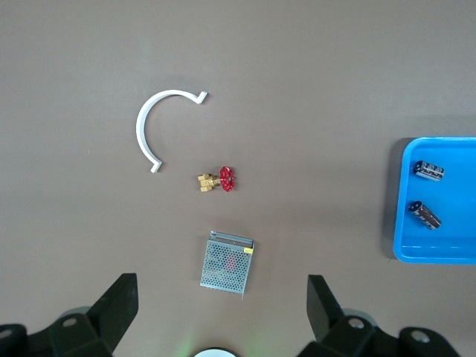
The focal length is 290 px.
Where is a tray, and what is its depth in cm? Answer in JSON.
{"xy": [454, 248], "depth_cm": 61.5}
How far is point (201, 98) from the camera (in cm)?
57.7
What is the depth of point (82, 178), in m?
0.644
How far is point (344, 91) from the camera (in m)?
0.577
